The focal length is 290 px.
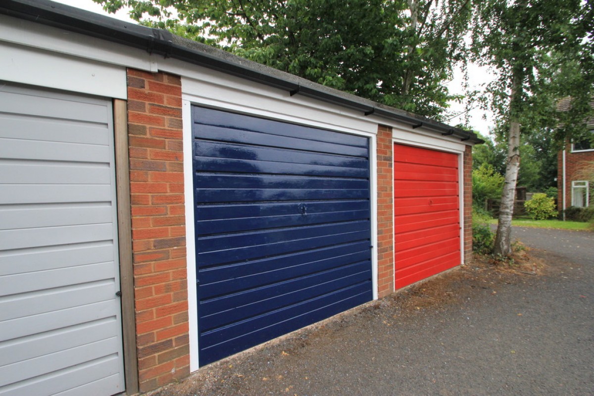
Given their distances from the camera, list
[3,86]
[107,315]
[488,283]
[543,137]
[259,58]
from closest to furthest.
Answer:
[3,86] → [107,315] → [488,283] → [259,58] → [543,137]

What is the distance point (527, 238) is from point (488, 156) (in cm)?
2208

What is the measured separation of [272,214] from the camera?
3111 millimetres

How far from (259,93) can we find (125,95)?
122 centimetres

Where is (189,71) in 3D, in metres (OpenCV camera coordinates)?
(-0.92, -1.09, 2.46)

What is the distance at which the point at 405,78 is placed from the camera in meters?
7.67

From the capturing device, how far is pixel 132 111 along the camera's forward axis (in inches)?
86.5

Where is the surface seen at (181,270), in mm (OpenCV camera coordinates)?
(-972, 612, 2418)

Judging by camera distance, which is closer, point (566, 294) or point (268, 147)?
point (268, 147)

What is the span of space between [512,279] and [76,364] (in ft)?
20.9

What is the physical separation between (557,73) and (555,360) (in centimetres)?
570

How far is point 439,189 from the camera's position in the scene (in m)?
5.52

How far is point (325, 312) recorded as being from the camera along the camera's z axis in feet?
11.9

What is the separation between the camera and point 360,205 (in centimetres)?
406

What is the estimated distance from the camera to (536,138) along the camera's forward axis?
2923 centimetres

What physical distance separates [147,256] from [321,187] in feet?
6.86

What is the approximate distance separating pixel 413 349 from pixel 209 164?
2.78 metres

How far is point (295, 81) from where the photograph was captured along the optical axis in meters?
3.14

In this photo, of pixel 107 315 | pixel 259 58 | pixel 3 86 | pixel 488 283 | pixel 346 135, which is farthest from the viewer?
pixel 259 58

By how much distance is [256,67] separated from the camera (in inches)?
113

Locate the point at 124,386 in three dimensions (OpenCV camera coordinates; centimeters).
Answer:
(-132, 144, 219)

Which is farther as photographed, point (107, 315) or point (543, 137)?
point (543, 137)

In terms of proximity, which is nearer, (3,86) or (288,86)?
(3,86)
